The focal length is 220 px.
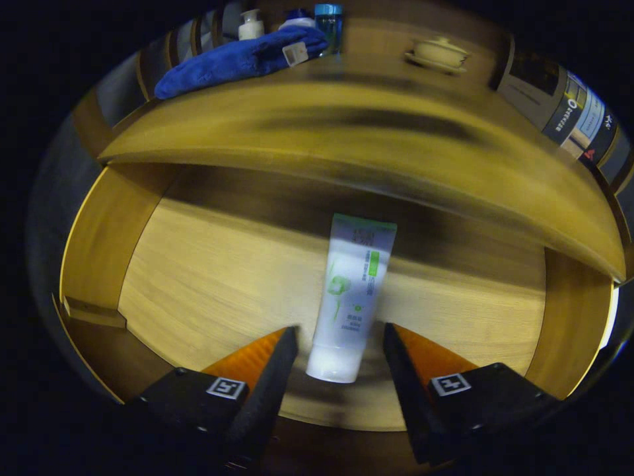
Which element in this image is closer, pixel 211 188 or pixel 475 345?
pixel 475 345

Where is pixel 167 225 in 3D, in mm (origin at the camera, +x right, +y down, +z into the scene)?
(-179, -19, 213)

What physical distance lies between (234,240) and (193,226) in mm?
59

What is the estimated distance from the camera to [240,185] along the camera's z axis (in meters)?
0.214

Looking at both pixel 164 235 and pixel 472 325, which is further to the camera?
pixel 164 235

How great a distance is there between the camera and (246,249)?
0.628ft

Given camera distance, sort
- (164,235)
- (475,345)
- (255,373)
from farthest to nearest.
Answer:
(164,235) > (475,345) > (255,373)

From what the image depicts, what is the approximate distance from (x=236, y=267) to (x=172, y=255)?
3.46 inches

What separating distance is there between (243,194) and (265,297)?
118mm

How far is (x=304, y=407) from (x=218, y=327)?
0.118 m

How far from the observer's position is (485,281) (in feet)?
0.511

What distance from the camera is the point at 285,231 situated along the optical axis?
192 mm

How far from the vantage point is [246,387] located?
0.213 feet

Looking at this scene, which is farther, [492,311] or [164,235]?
[164,235]

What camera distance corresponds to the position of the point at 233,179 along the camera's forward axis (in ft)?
0.715

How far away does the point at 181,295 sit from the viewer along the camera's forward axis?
18.5 cm

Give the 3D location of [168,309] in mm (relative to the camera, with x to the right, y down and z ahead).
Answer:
(-164, 85, 182)

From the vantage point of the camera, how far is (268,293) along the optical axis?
177mm

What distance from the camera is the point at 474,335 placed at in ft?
0.463

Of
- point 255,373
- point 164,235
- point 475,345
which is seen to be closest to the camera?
point 255,373

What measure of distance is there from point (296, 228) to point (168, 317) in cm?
18.1

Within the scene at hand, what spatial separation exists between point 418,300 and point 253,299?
14.2cm

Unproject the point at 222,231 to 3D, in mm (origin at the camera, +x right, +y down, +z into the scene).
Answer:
(-94, -8, 200)
